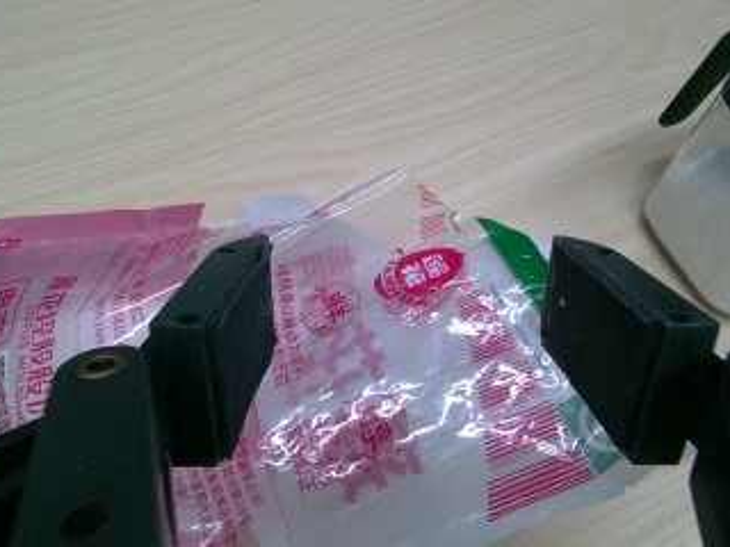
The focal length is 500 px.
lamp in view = no
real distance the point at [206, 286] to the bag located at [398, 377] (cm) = 7.4
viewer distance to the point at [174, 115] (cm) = 26.7
